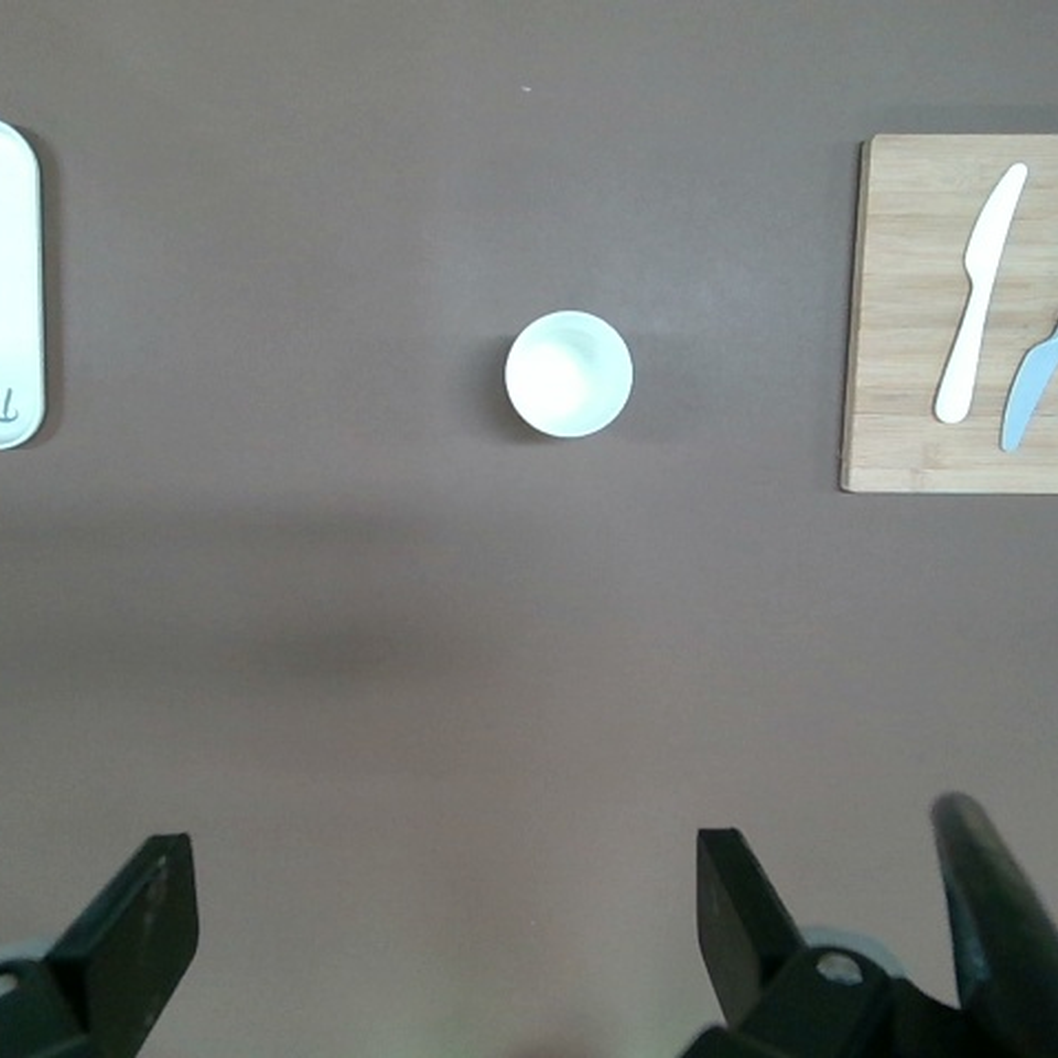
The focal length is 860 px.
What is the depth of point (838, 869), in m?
0.656
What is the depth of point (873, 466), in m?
0.595
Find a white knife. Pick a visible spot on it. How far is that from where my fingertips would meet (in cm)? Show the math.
Where the fingertips would meet: pixel (444, 842), depth ~ 16.4 cm
White knife: pixel (992, 225), depth ~ 56.6 cm
Ahead = object depth - fingertip depth = 56.6 - 16.4 = 40.2 cm
Right of the fingertips ~ 34.1 cm
Down from the fingertips ~ -26.5 cm
Straight-line distance = sqrt(ahead**2 + right**2 + down**2) = sqrt(40.2**2 + 34.1**2 + (-26.5)**2) = 59.0 cm
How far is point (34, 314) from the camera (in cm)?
59.1
